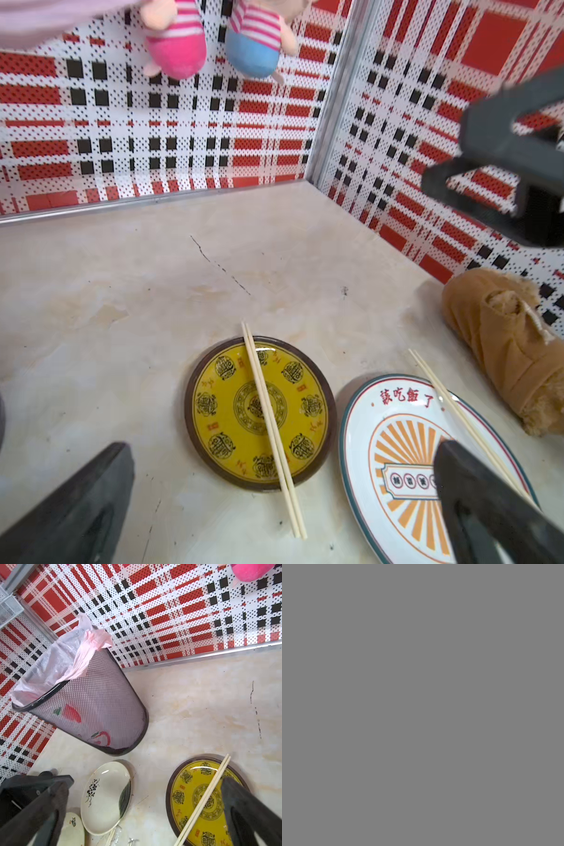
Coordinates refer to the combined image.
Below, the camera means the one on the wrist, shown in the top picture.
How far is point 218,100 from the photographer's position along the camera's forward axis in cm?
57.0

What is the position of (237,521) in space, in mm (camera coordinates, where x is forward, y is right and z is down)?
(256, -36, 180)

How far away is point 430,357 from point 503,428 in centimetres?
10.7

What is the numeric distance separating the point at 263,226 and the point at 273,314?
0.20 m

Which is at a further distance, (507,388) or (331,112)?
(331,112)

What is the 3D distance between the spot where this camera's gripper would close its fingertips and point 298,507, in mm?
197

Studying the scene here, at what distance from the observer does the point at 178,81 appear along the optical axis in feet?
1.68

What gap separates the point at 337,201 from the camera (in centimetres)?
80.5

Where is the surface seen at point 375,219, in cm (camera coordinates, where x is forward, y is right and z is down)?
(74.0, 21.8, -13.8)

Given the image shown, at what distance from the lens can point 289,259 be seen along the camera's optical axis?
521 mm

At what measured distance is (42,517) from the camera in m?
0.07

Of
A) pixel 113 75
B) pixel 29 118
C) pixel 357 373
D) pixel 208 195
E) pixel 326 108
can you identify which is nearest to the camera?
pixel 357 373

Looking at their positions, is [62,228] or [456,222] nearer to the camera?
[62,228]

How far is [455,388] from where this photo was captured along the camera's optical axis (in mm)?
412

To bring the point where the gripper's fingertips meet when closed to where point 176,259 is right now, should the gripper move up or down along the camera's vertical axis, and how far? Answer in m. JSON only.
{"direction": "up", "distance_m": 0.079}

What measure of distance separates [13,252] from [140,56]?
1.007 feet

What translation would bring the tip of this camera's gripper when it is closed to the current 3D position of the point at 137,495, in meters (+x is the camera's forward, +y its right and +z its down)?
(0.157, -0.114, 0.108)

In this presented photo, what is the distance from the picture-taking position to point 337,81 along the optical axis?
27.02 inches

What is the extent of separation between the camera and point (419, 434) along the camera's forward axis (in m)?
0.35

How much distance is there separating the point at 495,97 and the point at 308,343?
12.87 inches

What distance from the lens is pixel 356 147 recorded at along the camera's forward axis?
0.73 metres

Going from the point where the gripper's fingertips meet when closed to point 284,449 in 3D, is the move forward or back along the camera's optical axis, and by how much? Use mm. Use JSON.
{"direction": "forward", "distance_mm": 206}

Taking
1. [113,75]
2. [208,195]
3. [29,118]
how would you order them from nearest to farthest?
[29,118], [113,75], [208,195]

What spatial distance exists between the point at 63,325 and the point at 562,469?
1.887 ft

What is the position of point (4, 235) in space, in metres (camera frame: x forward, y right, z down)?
(0.407, -0.356, -0.056)

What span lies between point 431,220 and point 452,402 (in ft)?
1.29

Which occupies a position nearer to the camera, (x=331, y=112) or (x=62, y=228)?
(x=62, y=228)
